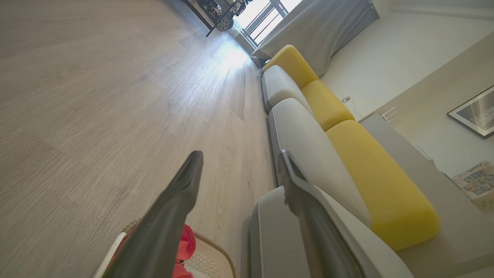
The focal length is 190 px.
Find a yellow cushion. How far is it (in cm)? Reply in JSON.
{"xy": [405, 224], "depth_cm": 103.0}
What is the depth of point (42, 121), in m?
0.457
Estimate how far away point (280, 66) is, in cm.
277.1
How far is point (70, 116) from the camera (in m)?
0.517
